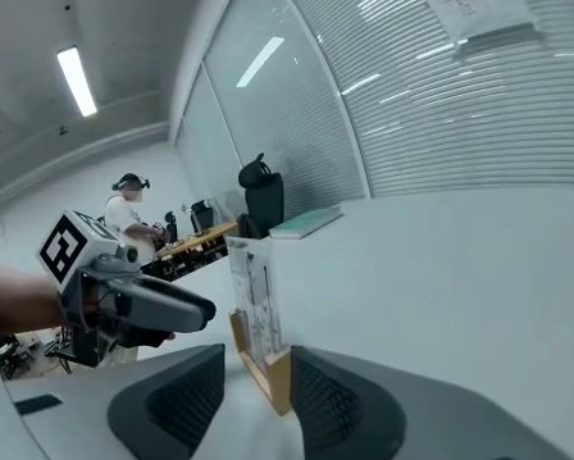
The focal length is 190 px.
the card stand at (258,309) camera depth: 14.3 centimetres
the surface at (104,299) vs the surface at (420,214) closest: the surface at (104,299)
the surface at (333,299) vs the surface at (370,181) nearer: the surface at (333,299)
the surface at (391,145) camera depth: 76.8 centimetres
